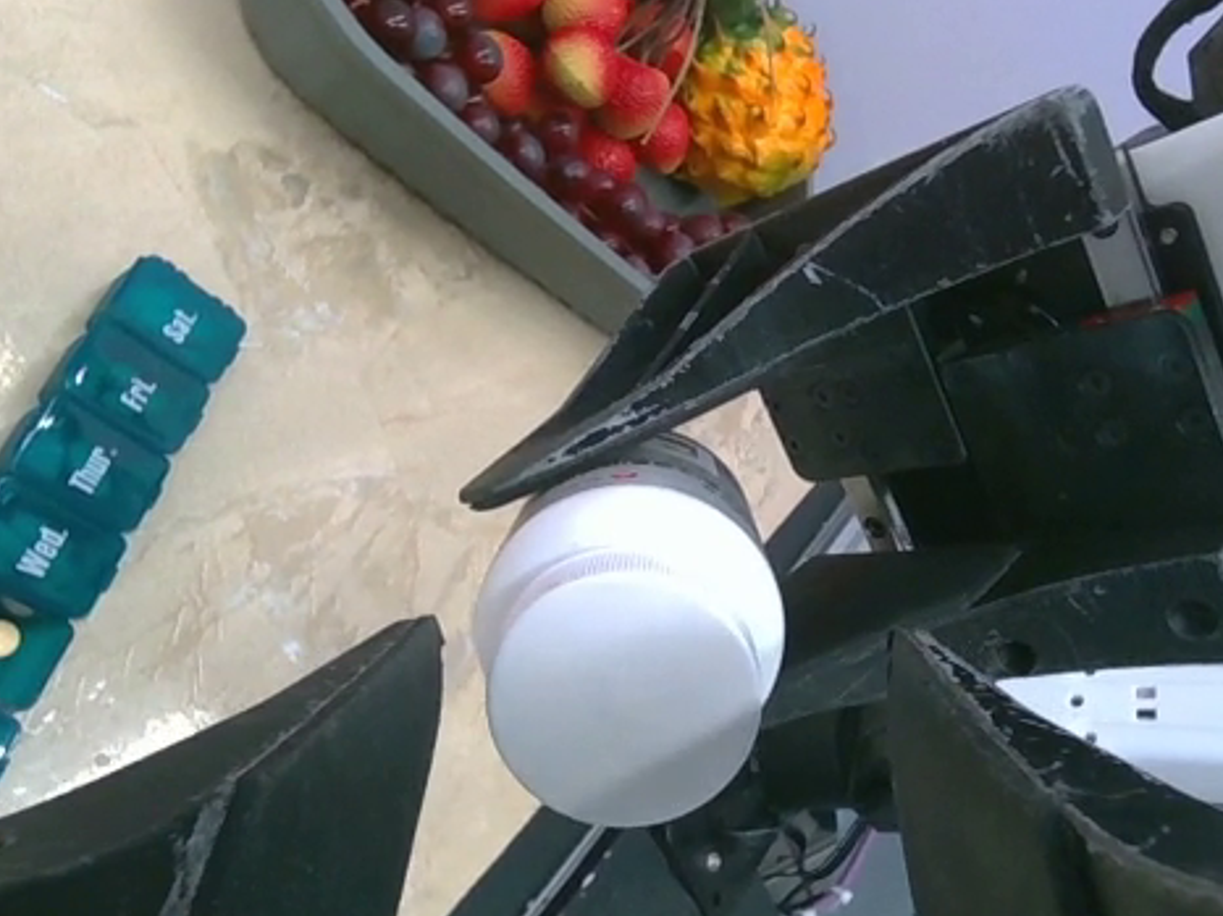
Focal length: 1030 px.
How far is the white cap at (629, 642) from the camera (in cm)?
15.2
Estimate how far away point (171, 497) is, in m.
0.339
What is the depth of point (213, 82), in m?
0.382
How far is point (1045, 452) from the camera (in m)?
0.193
